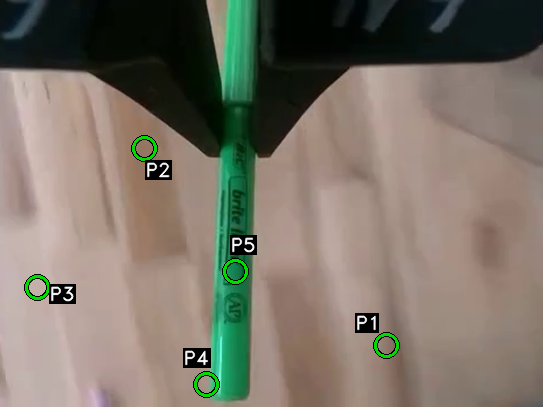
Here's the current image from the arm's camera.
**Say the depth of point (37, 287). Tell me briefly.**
Around 239 mm.

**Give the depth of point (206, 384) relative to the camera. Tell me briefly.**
The camera is 240 mm from point (206, 384).

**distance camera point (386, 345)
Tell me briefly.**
242 mm or so.

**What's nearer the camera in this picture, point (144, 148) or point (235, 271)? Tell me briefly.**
Pretty sure it's point (235, 271).

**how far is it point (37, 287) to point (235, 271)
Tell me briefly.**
The distance is about 210 mm.

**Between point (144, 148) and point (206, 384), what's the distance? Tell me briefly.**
It comes to 159 mm.

